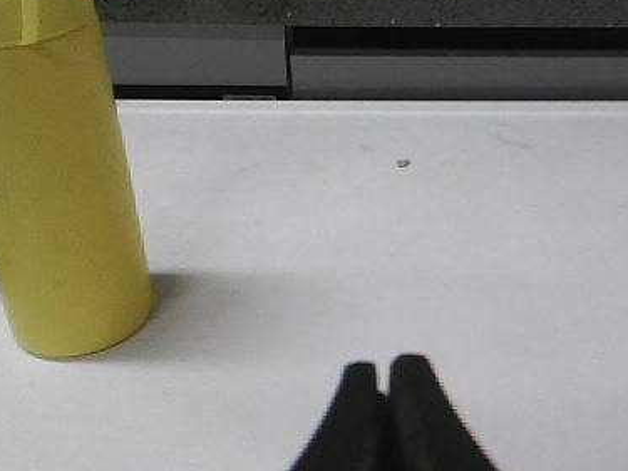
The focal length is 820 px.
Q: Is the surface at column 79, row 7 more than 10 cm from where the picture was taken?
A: Yes
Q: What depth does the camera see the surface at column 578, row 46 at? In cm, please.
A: 56.3 cm
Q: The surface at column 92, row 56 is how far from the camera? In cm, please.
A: 31.6 cm
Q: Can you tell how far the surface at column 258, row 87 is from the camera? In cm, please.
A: 59.9 cm
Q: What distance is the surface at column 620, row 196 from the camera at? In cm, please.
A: 45.9 cm
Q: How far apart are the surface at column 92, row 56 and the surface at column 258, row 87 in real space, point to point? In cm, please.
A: 28.9 cm
